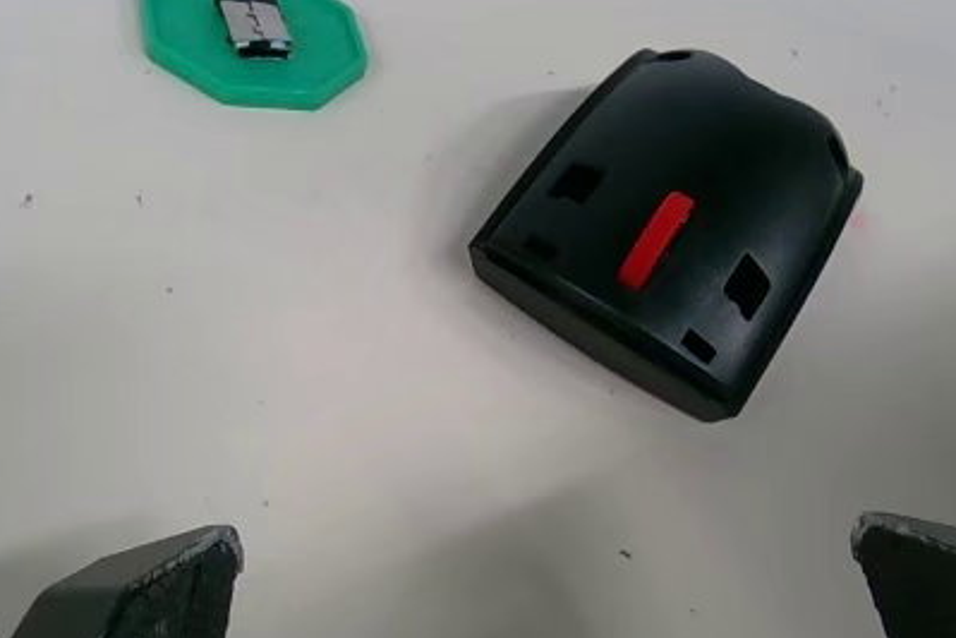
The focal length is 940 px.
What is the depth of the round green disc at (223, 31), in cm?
18.5
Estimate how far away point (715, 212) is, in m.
0.17
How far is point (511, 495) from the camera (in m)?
0.15
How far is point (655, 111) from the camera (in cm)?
18.3
